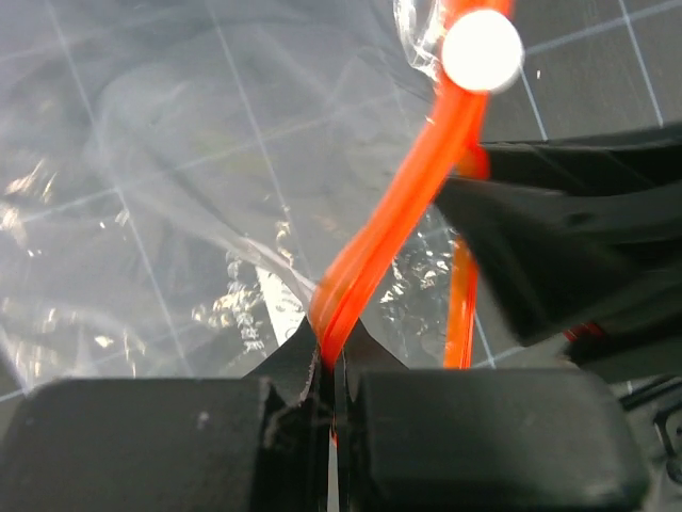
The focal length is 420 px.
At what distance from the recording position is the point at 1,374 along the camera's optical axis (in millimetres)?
279

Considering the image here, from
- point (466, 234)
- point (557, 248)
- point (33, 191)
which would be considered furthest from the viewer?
point (33, 191)

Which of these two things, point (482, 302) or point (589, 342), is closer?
point (589, 342)

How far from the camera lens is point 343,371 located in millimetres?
84

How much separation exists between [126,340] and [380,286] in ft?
0.605

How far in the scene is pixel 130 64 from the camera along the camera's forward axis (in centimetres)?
29.2

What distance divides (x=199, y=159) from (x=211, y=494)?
29.7cm

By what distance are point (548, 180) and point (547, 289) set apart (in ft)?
0.172

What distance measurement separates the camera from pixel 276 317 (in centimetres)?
30.3

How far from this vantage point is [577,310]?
0.129m

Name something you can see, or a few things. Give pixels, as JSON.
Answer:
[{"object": "zipper", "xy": [400, 208]}]

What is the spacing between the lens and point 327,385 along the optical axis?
84 mm

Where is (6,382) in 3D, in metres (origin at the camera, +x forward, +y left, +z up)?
(0.279, 0.226, -0.084)

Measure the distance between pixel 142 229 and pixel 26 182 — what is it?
8.3 cm

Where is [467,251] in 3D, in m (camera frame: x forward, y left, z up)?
(0.176, -0.053, 0.003)

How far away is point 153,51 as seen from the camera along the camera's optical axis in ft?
0.964

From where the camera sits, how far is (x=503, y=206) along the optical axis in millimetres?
143

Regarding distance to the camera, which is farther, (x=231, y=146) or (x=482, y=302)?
(x=482, y=302)
